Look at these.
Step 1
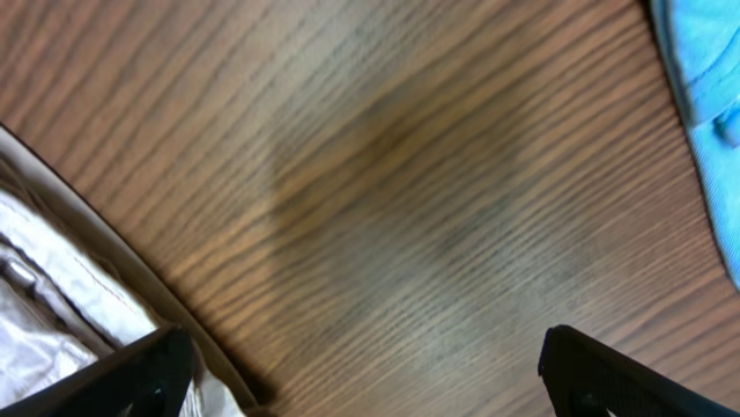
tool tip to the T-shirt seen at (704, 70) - 15.8 centimetres.
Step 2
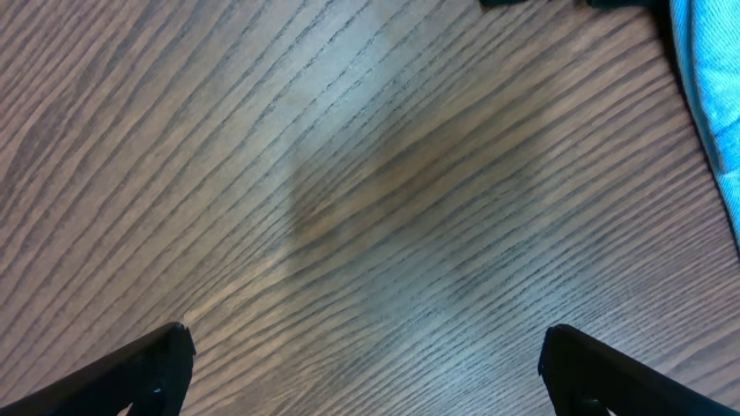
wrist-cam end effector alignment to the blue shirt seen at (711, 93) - 13.0 centimetres right / 5.2 centimetres up.
